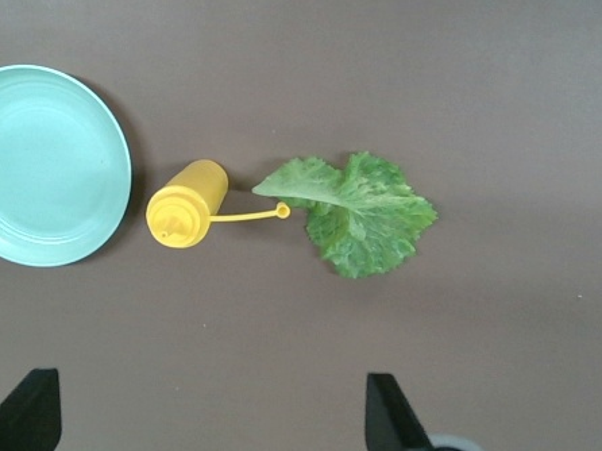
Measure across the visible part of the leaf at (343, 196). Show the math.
Actual size ≈ 14.1 cm
Edges: (303, 158), (407, 257)
Apparent size = √((407 - 303)² + (257 - 158)²) = 144 px
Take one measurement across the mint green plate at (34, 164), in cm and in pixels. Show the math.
Actual size ≈ 19.8 cm
Edges: (33, 66), (33, 265)
Apparent size = 265 - 66 = 199 px
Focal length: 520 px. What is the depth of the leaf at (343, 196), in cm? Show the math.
Distance = focal length × actual size / apparent size = 520 × 14.1 / 144 = 50.9 cm
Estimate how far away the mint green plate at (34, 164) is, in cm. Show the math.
Distance = focal length × actual size / apparent size = 520 × 19.8 / 199 = 51.7 cm
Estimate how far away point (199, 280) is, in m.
0.544
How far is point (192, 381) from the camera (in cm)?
57.0
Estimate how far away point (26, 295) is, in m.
0.565
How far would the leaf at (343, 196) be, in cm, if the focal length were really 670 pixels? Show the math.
Distance = focal length × actual size / apparent size = 670 × 14.1 / 144 = 65.6 cm
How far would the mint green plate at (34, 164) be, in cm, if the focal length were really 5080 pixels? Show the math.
Distance = focal length × actual size / apparent size = 5080 × 19.8 / 199 = 505.4 cm
